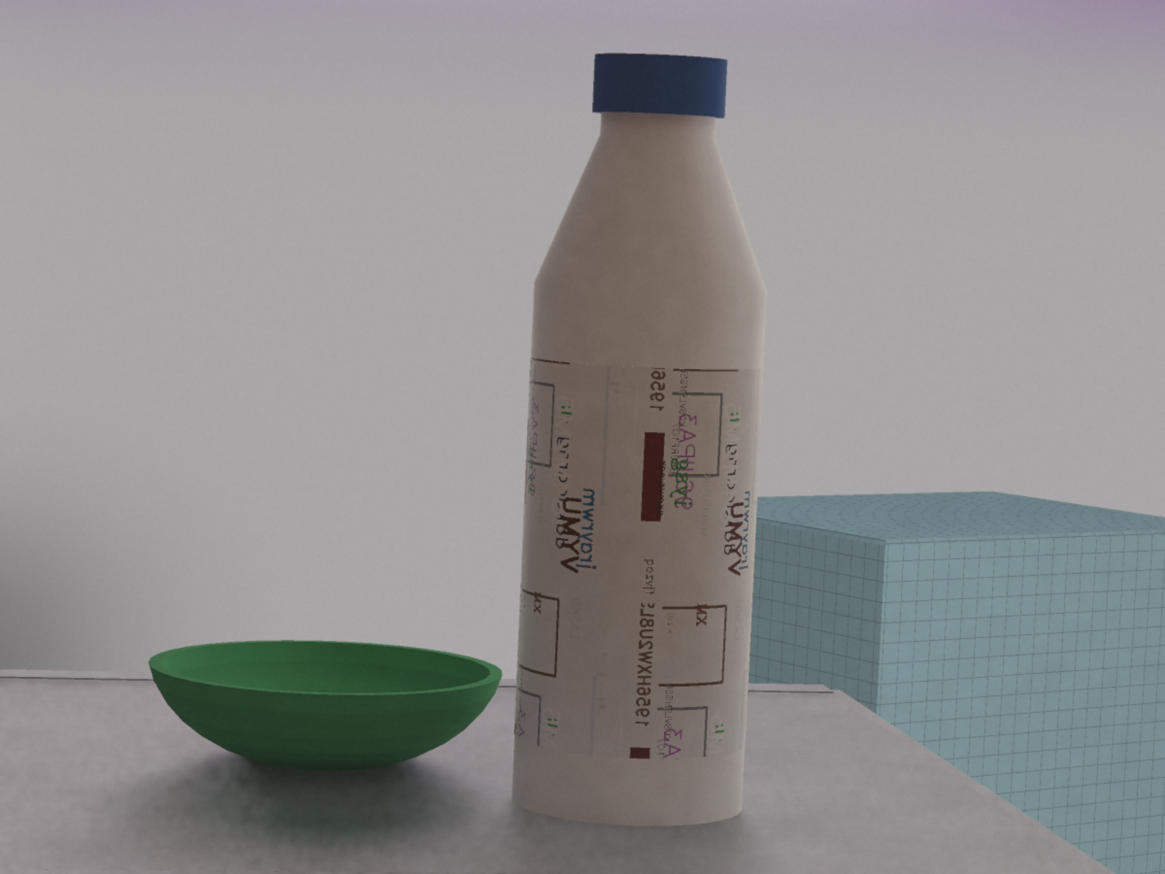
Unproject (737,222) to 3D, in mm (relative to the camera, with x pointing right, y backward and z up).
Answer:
(35, -706, 48)

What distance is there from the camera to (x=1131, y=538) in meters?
2.665

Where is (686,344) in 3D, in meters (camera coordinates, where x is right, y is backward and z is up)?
(0.023, -0.691, 0.020)

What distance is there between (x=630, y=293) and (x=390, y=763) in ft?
0.450

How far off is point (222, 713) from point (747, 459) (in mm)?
136

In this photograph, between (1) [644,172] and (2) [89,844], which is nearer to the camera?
(2) [89,844]

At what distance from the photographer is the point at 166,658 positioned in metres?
0.768

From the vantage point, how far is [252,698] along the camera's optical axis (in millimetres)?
725

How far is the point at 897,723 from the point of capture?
2.530 metres

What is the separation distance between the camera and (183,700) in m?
0.738

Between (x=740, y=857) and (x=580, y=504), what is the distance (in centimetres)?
8.6

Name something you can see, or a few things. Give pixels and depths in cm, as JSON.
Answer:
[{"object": "bowl", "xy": [324, 717], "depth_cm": 72.4}]

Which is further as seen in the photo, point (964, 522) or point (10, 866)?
point (964, 522)

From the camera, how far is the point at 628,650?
695mm

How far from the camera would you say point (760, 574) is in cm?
263.5

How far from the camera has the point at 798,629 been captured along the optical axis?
2.595 meters

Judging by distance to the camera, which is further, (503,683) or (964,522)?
(964,522)

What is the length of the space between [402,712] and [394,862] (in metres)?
0.084
